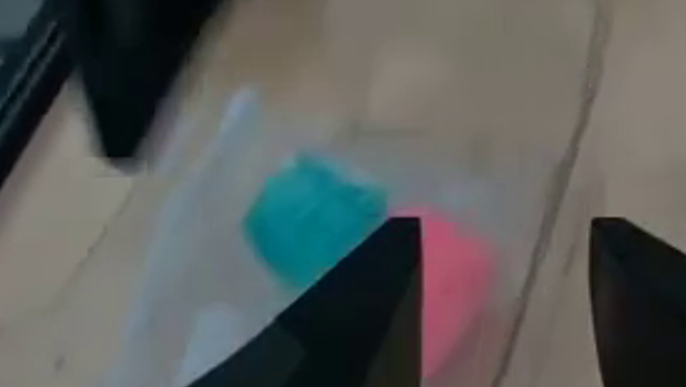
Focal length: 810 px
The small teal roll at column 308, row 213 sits 0.35 m from the camera.
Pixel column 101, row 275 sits 0.44 m from the camera.
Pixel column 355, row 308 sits 0.08 m from the camera.
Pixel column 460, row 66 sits 0.47 m from the camera.
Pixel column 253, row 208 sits 0.37 m from the camera.
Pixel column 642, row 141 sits 0.40 m from the camera.
